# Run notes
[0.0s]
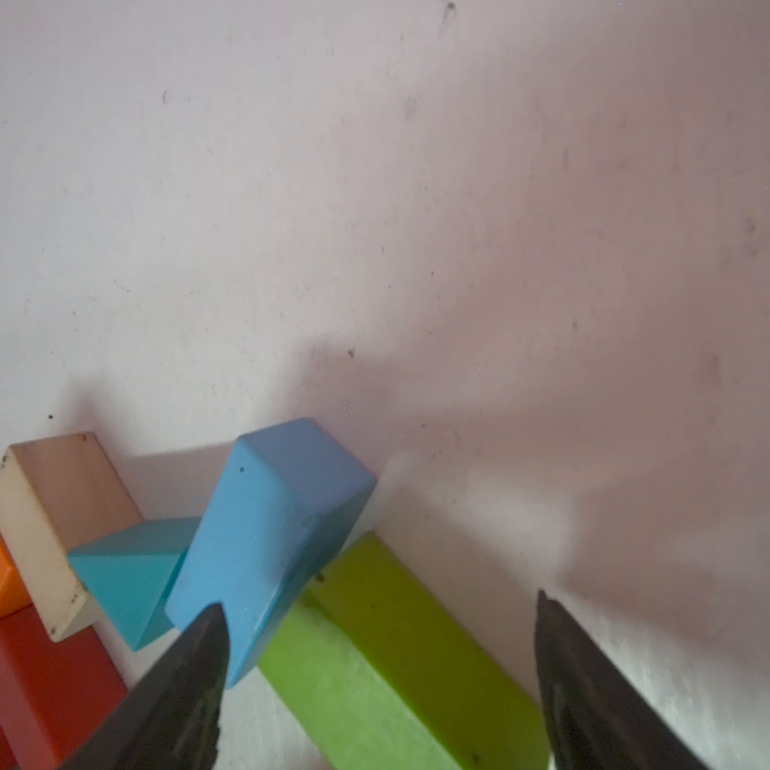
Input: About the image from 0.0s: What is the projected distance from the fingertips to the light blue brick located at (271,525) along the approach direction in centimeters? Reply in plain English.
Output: 2 centimeters from the fingertips.
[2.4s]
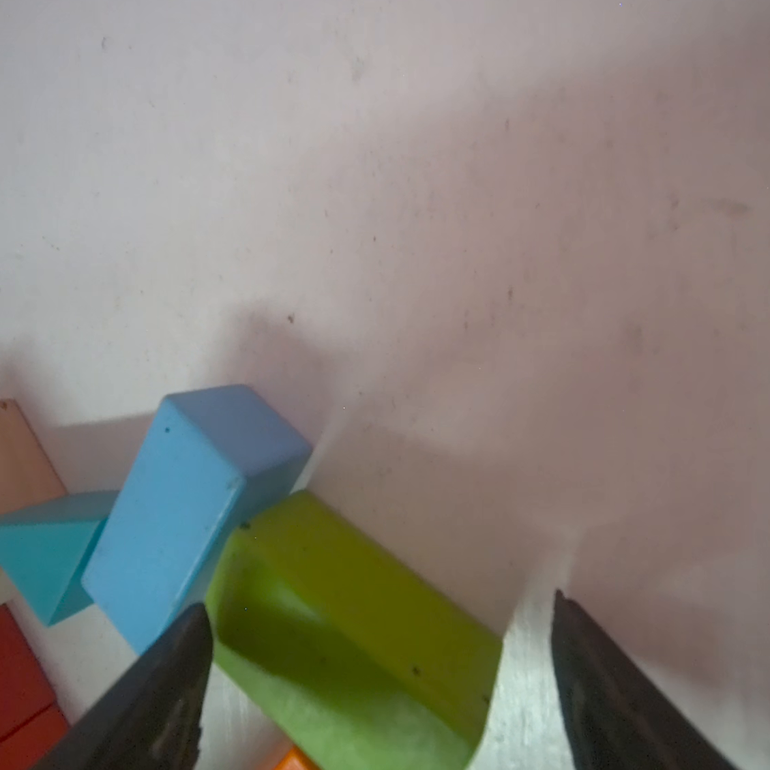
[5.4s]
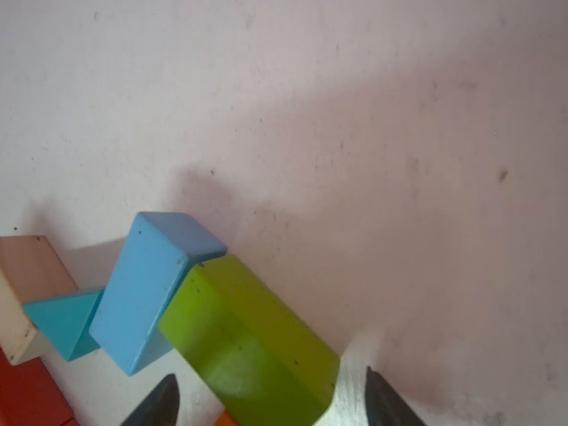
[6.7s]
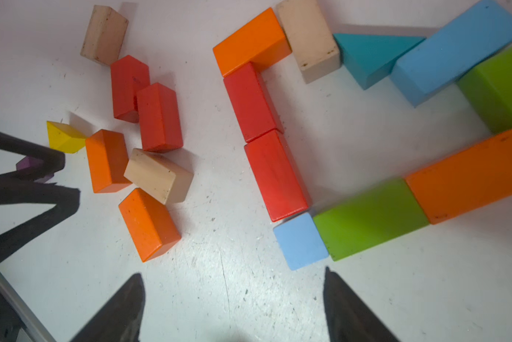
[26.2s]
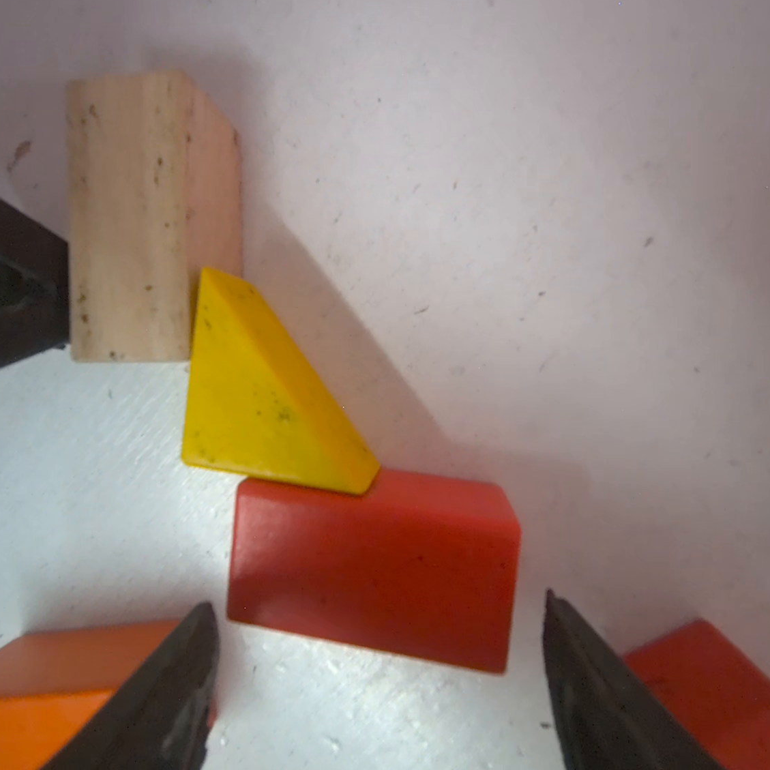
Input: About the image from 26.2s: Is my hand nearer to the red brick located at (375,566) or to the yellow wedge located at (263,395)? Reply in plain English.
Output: Looks like the red brick.
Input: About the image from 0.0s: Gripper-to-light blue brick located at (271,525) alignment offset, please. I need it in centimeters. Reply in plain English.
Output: 3 centimeters left and 1 centimeter up in the end effector's frame.
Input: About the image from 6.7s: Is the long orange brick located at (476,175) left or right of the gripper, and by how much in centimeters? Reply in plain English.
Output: It comes to 14 centimeters right.
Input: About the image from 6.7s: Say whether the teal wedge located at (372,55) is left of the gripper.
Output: no
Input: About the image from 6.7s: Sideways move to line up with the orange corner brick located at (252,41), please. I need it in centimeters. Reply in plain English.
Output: Close to 1 centimeter right.
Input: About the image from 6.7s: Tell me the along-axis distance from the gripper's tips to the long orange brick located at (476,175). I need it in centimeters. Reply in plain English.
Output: 6 centimeters more.
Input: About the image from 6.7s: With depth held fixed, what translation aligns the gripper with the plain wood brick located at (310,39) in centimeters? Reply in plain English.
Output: The move is 5 centimeters right and 7 centimeters up.
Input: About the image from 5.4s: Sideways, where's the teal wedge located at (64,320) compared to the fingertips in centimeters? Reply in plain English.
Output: 10 centimeters left or so.
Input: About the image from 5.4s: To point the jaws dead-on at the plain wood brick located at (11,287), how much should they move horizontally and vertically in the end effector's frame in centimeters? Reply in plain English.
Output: About 13 centimeters left and 1 centimeter up.
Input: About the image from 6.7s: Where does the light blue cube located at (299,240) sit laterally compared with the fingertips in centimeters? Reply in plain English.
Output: 4 centimeters right or so.
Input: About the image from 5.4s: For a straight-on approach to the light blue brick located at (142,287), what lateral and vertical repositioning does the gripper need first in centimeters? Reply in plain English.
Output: 5 centimeters left and 2 centimeters up to line up with the light blue brick located at (142,287).
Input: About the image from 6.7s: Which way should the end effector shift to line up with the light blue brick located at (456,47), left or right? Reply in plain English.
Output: From what I can see, right.
